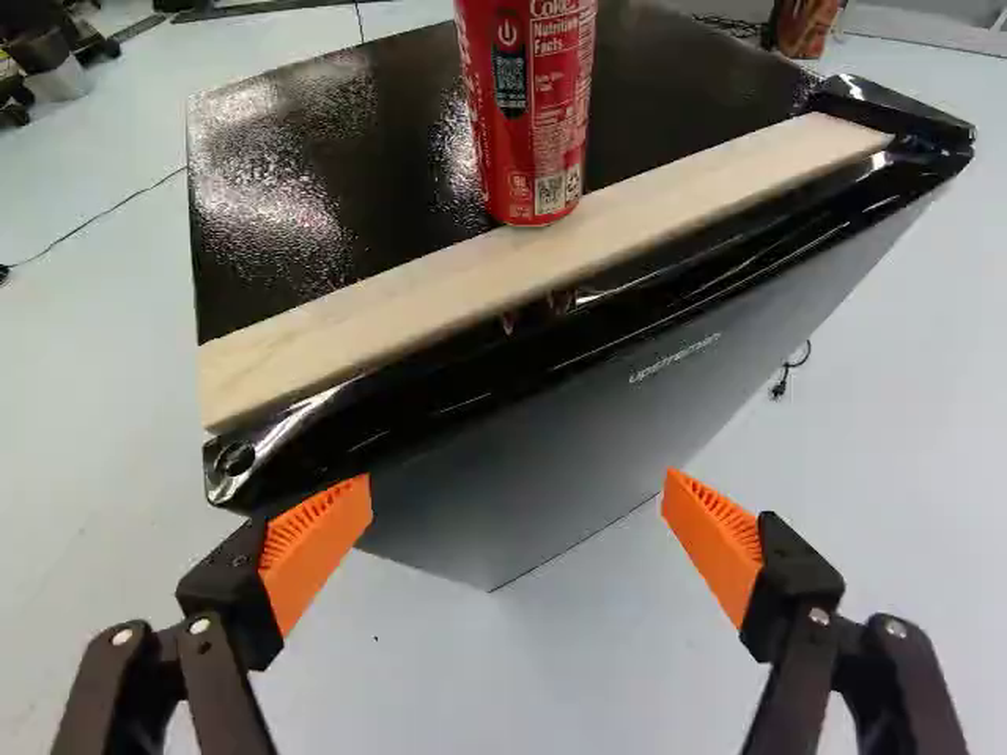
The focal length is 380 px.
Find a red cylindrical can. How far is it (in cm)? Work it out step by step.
Location: (527, 110)
Edge pixels: (472, 113), (587, 113)
Size in pixels = 587 - 472 = 115 px
Actual size ≈ 5.3 cm
Distance = focal length · actual size / size in pixels = 380 · 5.3 / 115 = 17.5 cm
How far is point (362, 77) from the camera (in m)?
0.332
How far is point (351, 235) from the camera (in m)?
0.224
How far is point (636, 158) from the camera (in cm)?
24.6
